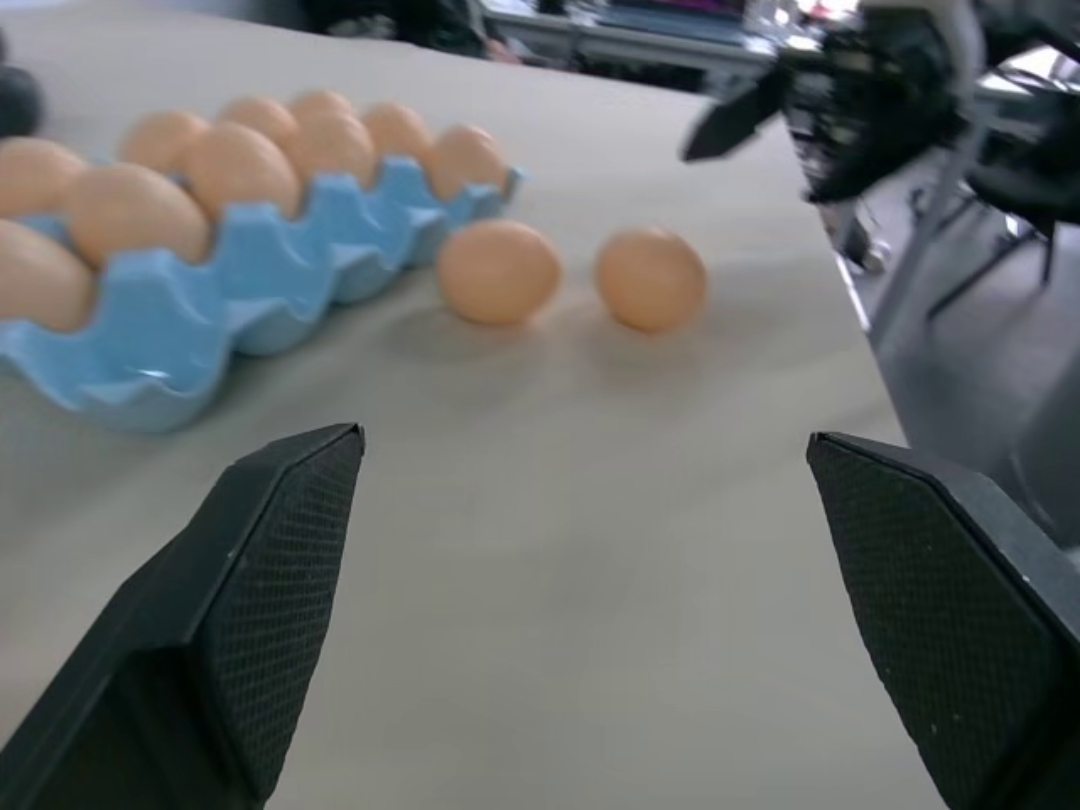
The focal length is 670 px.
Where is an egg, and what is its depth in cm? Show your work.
Position in the image: (500, 269)
Opposite edges: (437, 272), (561, 272)
Apparent span = 561 - 437 = 124 px
Physical span ≈ 4.9 cm
Depth = focal length * physical span / apparent span = 670 * 4.9 / 124 = 26.5 cm
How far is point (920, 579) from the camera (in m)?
0.073
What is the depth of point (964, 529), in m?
0.067
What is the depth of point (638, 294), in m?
0.268
